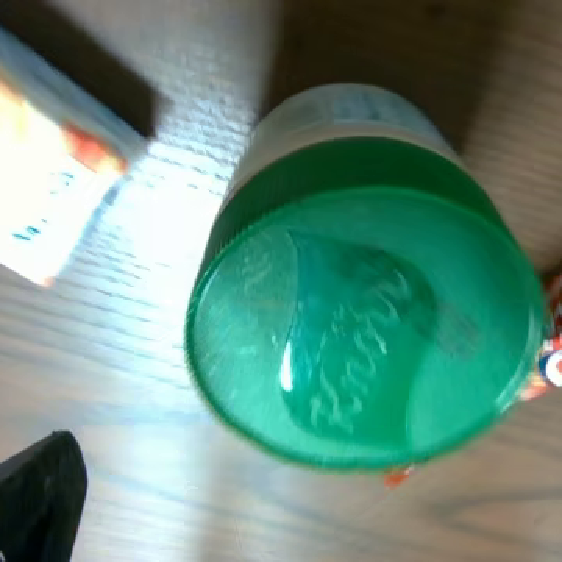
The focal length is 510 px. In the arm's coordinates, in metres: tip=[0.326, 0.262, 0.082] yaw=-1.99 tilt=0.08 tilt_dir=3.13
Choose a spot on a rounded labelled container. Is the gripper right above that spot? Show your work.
Rounded labelled container: pixel (362, 322)
Spot straight below the gripper: (327, 428)
Offset right in the picture ~ 0.006 m
Offset up in the picture ~ 0.025 m
Picture right, in the arm's axes = (cos(yaw), sin(yaw)) = (cos(-1.99), sin(-1.99)) = (-0.407, -0.913)
Picture up, in the arm's axes = (-sin(yaw), cos(yaw)) = (0.913, -0.407)
Move = offset right * picture right + offset up * picture up = 0.006 * (-0.407, -0.913) + 0.025 * (0.913, -0.407) = (0.020, -0.016) m
New position = tip + move = (0.326, 0.262) + (0.020, -0.016) = (0.346, 0.246) m
Length of the move = sqrt(0.020**2 + (-0.016)**2) = 0.026 m
Lined up (within 0.02 m)? 0.026 >= 0.02, so no
